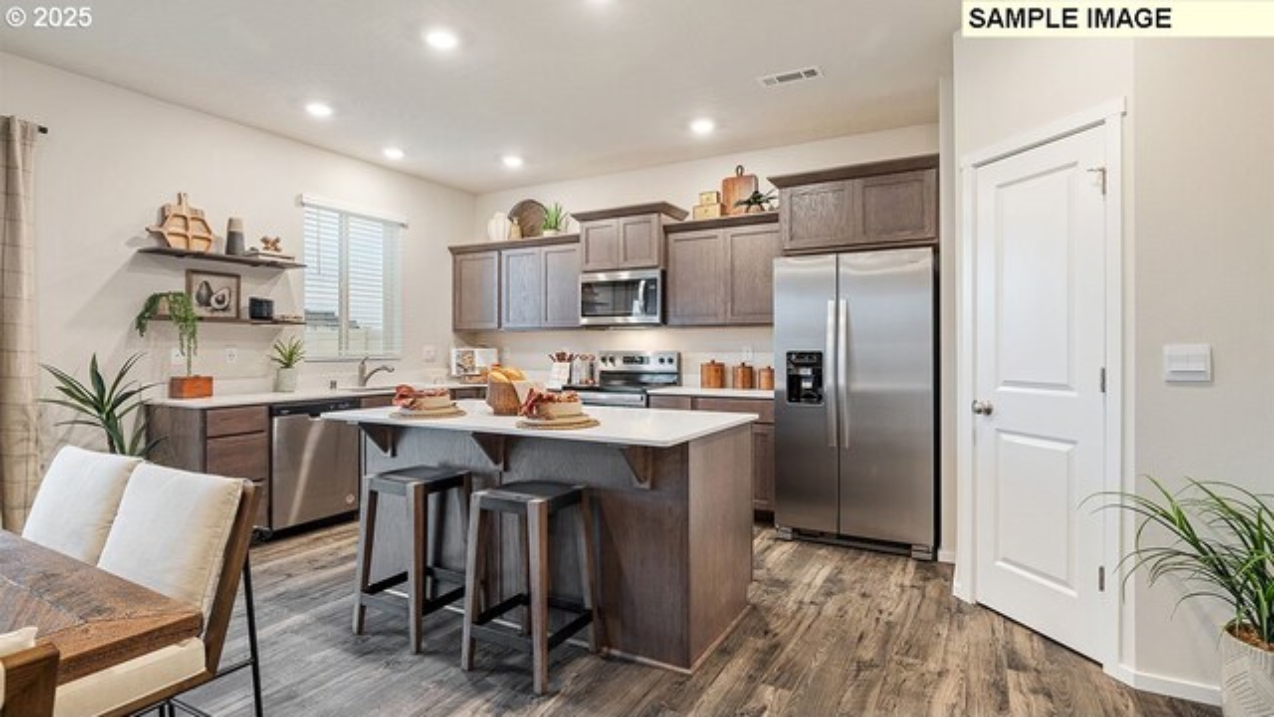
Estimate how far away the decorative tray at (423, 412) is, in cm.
281.9
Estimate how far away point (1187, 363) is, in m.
2.199
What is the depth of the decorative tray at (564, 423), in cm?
248.6
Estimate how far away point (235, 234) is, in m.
4.297
